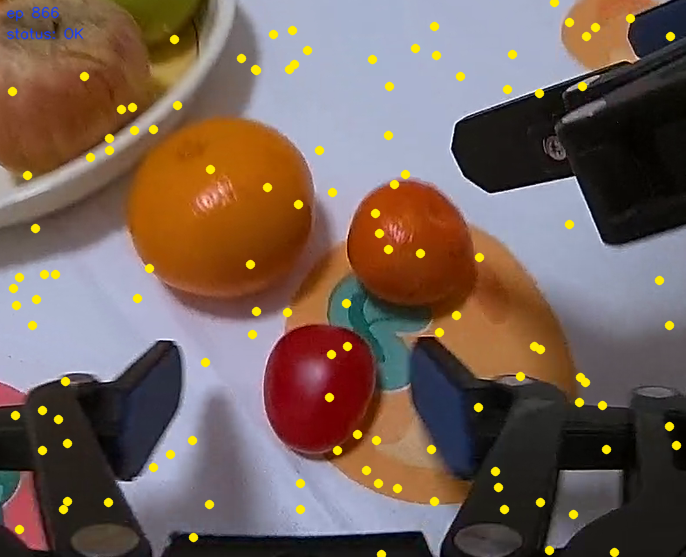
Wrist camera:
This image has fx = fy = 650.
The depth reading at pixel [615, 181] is 9.8 centimeters.
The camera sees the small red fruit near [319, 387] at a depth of 17.1 centimeters.
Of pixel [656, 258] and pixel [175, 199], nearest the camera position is pixel [175, 199].
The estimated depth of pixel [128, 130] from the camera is 20.5 centimeters.
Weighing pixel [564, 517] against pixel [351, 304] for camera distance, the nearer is pixel [564, 517].
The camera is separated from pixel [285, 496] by 17.7 centimeters.
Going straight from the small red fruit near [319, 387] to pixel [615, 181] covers 9.9 centimeters.
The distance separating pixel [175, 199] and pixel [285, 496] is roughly 9.1 centimeters.
